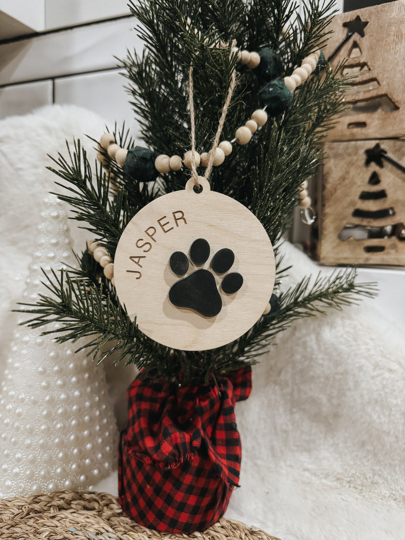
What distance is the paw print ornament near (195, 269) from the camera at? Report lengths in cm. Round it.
Approx. 25 cm.

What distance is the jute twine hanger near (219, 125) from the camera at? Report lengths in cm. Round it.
Approx. 25 cm.

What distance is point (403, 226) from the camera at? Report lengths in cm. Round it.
Approx. 37 cm.

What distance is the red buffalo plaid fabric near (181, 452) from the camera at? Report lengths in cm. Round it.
Approx. 27 cm.

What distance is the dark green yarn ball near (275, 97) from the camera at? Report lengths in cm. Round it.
Approx. 26 cm.

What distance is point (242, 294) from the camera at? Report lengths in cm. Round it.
Approx. 25 cm.

